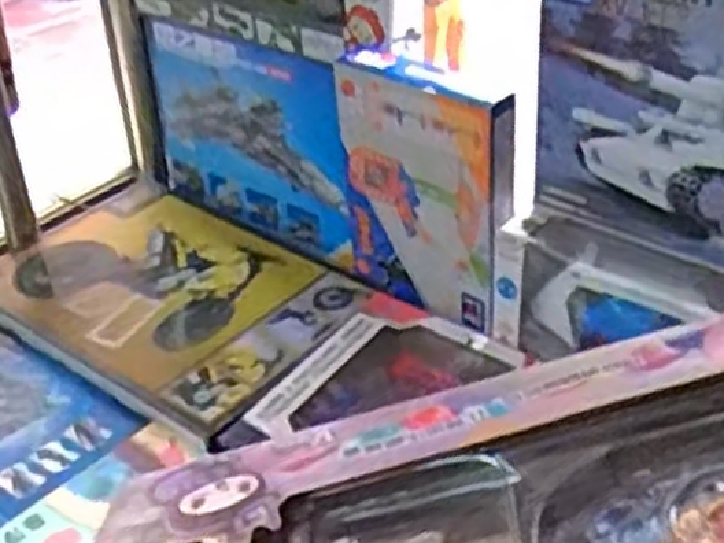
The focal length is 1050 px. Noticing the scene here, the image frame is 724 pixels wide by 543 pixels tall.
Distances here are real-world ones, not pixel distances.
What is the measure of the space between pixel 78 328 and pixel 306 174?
1.215ft

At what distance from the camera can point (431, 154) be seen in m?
1.23

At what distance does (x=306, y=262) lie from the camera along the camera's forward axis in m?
1.45

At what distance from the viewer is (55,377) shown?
131.6cm

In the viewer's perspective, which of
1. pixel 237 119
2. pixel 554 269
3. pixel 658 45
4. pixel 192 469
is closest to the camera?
pixel 192 469

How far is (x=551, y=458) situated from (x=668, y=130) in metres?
0.75

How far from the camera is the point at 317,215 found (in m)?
1.51

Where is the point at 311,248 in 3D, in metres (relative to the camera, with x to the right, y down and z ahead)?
(-0.072, -0.033, 1.536)

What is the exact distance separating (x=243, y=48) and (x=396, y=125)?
299 millimetres

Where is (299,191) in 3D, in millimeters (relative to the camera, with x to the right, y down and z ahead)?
(-89, -116, 1511)

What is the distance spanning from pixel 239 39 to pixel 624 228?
1.926 ft

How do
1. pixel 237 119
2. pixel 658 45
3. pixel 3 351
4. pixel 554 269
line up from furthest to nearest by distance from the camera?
pixel 237 119 > pixel 3 351 > pixel 554 269 > pixel 658 45

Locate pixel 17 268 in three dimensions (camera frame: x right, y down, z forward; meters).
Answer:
(-0.469, -0.005, 1.455)

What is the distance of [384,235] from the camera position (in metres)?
1.36

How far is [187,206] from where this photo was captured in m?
1.60

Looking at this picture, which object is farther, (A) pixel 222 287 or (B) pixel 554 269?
(A) pixel 222 287

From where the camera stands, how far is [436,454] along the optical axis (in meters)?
0.43

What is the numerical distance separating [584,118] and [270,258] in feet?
1.71

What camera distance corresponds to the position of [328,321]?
1353mm

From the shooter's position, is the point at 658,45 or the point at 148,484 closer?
the point at 148,484

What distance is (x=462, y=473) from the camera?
427mm

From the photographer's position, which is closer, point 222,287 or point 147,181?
point 222,287

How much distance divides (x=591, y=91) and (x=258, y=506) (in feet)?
2.65
